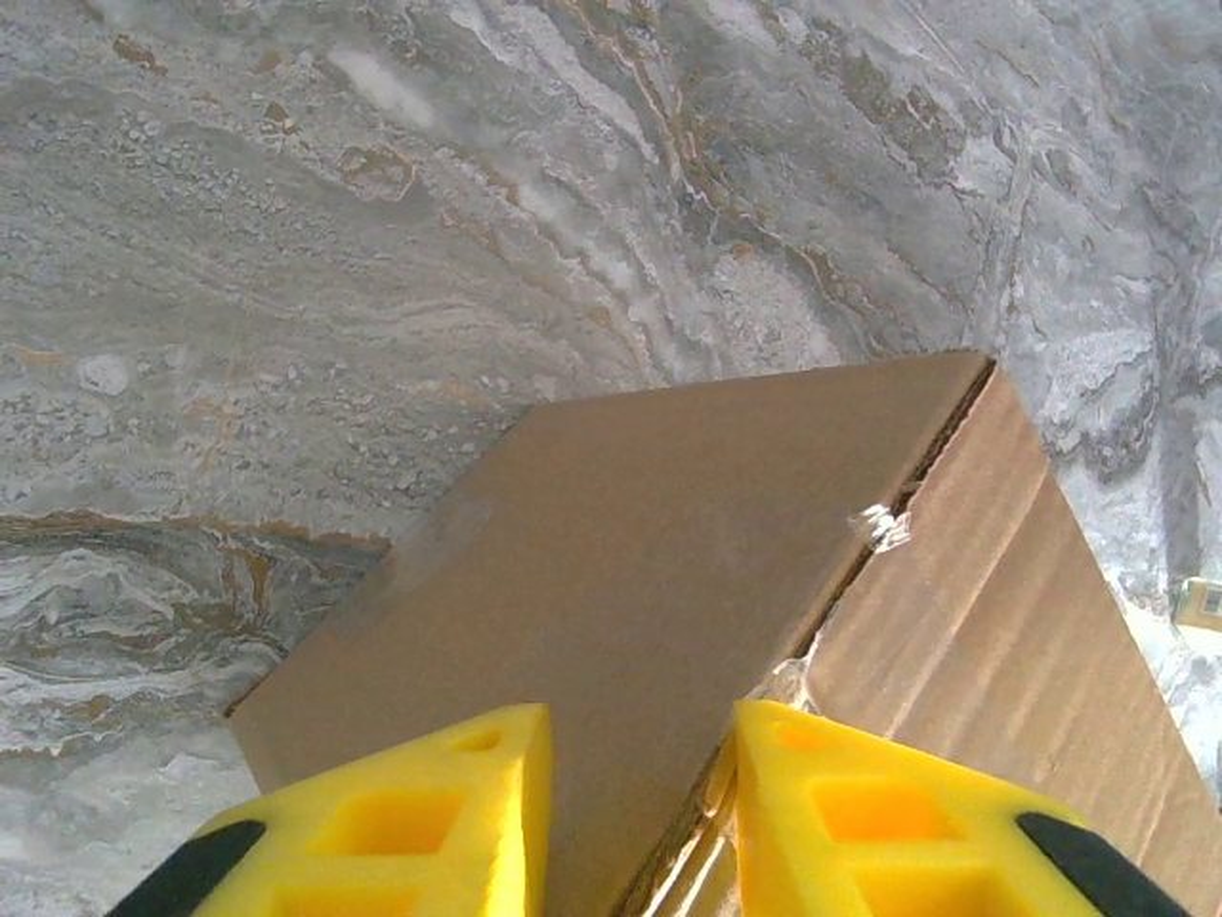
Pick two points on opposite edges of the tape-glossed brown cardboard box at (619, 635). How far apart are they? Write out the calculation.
Real span ≈ 19.6 cm
Edges: (310, 636), (1127, 634)
Span in pixels = √((1127 − 310)² + (636 − 634)²) = 817 px
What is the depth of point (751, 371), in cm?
31.0
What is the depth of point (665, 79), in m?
0.28
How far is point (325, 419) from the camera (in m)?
0.22
